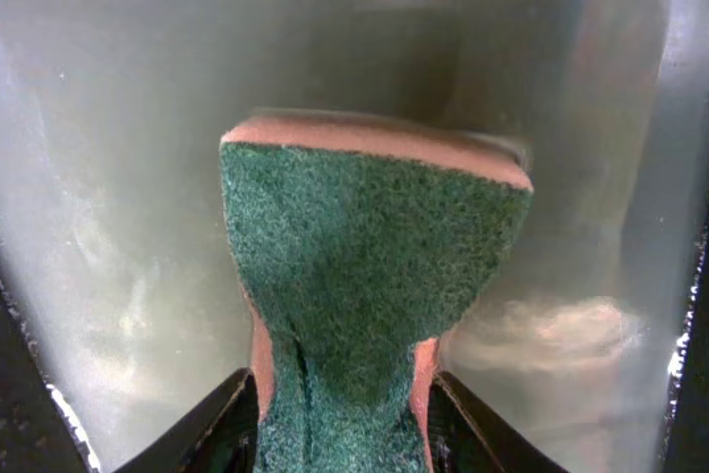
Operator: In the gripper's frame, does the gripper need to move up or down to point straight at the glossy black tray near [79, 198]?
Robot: up
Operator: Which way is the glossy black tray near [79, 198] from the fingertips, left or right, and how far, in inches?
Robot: 2.5 inches to the left
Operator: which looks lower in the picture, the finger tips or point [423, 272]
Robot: the finger tips
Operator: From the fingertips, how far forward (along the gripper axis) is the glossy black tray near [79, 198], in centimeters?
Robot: 2.6 centimeters
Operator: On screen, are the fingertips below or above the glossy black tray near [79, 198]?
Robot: below
